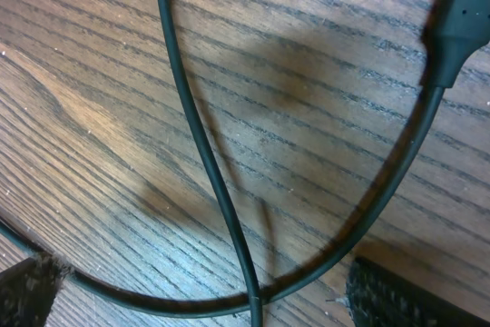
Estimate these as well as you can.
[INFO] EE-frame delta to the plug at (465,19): Right: 7 centimeters, up: 7 centimeters and forward: 1 centimeter.
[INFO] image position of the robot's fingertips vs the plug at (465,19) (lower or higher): Lower.
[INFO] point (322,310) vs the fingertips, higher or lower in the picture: Lower.
